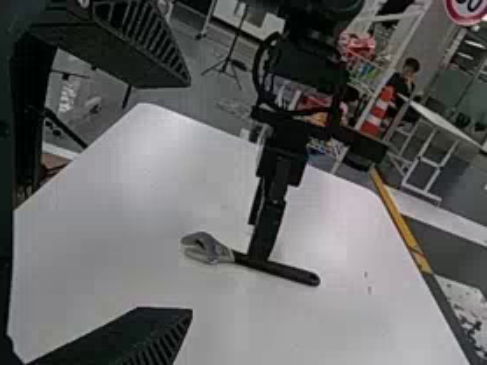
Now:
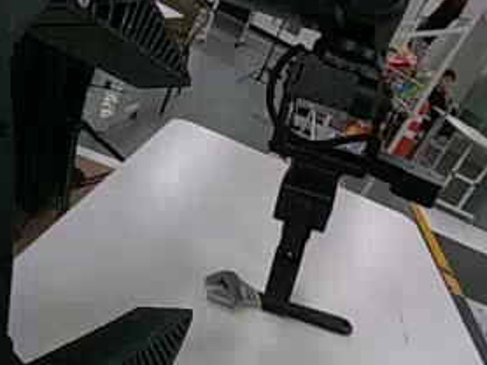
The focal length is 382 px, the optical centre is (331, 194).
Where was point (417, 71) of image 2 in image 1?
[377, 54]
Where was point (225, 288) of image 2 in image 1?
[200, 247]
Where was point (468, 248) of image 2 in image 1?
[436, 229]
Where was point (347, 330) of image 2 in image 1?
[316, 282]
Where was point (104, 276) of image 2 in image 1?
[87, 237]
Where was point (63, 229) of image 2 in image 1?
[44, 197]
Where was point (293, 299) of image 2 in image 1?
[265, 257]
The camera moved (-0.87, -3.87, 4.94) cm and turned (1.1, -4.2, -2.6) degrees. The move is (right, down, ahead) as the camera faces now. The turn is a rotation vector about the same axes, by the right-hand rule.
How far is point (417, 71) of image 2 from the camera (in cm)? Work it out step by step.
Match in image 1: (377, 54)
Lens distortion: small
With the camera's turn undone = (377, 54) rotated by (-1.1, 4.2, 2.6) degrees = (411, 63)
Shift in y = 63 − 71 = -8 px, too small to triangulate
Estimated depth ≈ 128.4 cm
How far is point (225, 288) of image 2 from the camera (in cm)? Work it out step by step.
Match in image 1: (200, 247)
Lens distortion: small
With the camera's turn undone = (200, 247) rotated by (-1.1, 4.2, 2.6) degrees = (228, 248)
Shift in y = 248 − 288 = -40 px
Pixels from centre = 248 − 194 = 54 px
Depth = (focal length × move down − pixels from centre × move ahead) / shift = (382 × (-3.87) − 54 × 4.94) / (-40) = (-1478.34 − 266.76) / (-40) = -1745.1 / (-40) = 43.6 cm
